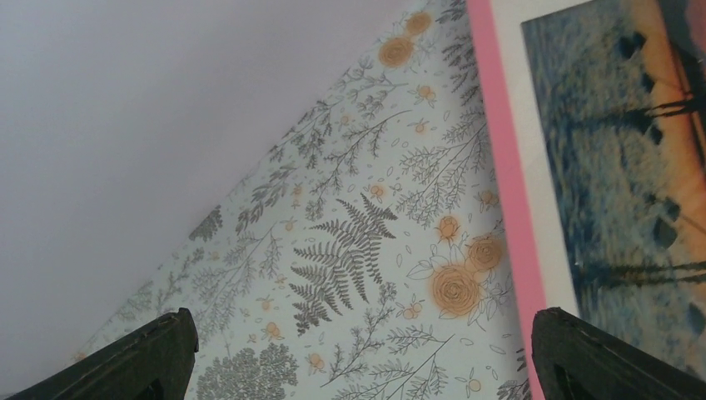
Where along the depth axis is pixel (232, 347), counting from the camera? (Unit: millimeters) approx. 391 mm
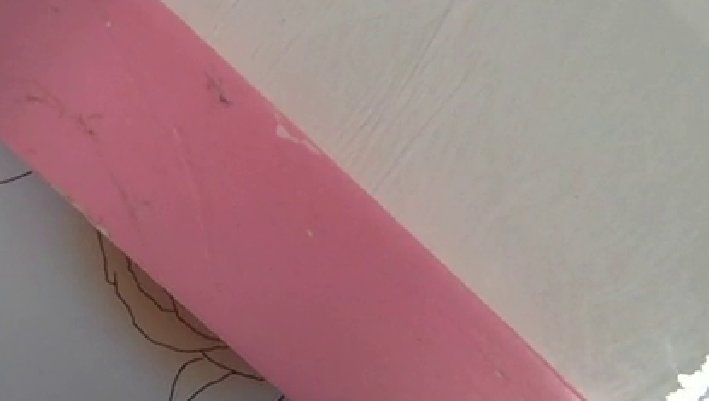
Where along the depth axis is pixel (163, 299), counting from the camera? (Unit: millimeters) approx. 90 mm
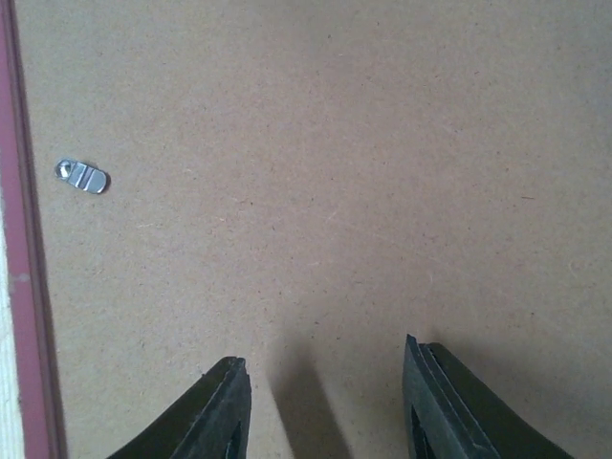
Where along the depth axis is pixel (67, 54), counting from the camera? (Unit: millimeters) approx. 148 mm
